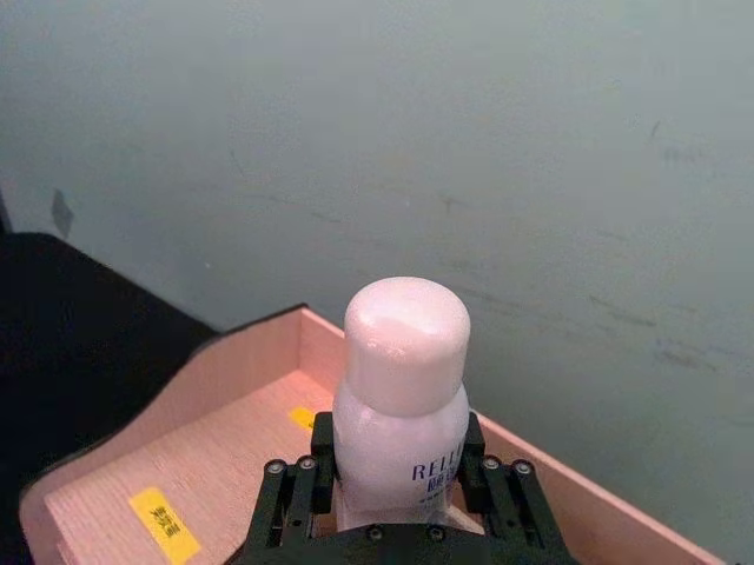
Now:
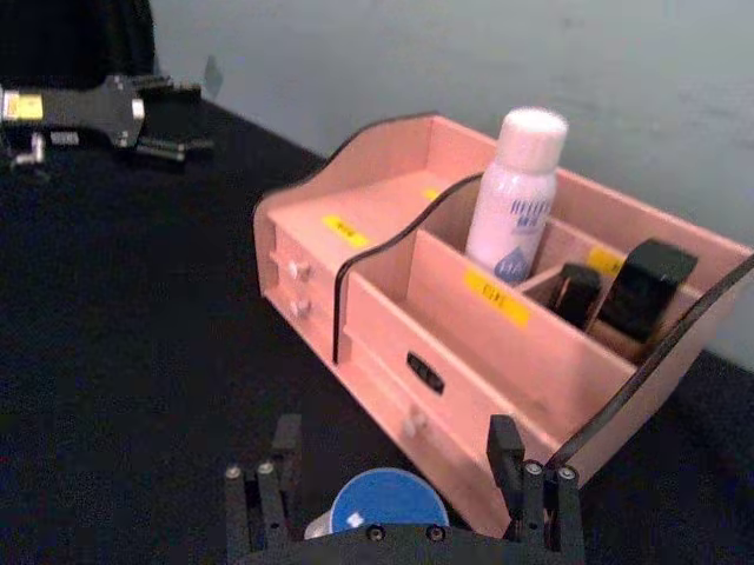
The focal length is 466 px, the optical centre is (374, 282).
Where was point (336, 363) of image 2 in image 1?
out of view
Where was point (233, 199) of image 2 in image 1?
[53, 399]
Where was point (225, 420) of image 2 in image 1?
out of view
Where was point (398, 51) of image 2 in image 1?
[264, 211]
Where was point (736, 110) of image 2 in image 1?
[655, 320]
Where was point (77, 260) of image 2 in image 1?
out of view
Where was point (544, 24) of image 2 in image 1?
[426, 202]
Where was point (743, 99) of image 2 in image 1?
[661, 310]
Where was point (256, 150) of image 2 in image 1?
[103, 310]
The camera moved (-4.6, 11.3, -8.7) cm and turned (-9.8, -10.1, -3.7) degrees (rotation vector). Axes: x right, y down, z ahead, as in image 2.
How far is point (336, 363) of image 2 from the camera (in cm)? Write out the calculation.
Match in image 1: out of view, so can't triangulate
Depth by eye ~ 34.2 cm
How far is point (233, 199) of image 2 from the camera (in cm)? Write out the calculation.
Match in image 1: (53, 399)
Lens distortion: small
With the camera's turn undone = (53, 399) rotated by (9.8, 10.1, 3.7) degrees = (164, 294)
Shift in y = 294 - 199 = 95 px
Pixels from centre = 294 - 282 = 12 px
Depth = (focal length * move down - pixels from centre * move ahead) / shift = (466 * 11.3 - 12 * (-8.7)) / 95 = (5265.8 - (-104.4)) / 95 = 5370.2 / 95 = 56.5 cm
